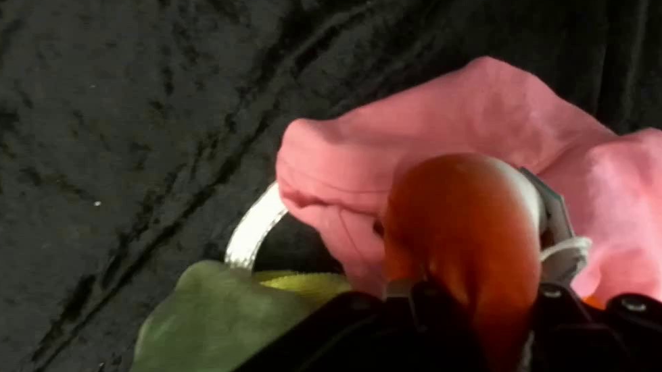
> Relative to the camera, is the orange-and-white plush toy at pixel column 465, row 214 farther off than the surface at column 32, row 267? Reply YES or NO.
NO
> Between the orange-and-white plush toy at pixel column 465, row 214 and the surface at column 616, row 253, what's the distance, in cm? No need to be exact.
9 centimeters
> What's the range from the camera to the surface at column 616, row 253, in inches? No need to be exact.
7 inches
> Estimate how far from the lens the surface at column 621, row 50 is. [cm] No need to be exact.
20 centimeters
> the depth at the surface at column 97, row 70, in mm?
227 millimeters
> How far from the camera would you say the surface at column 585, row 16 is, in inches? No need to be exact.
8 inches
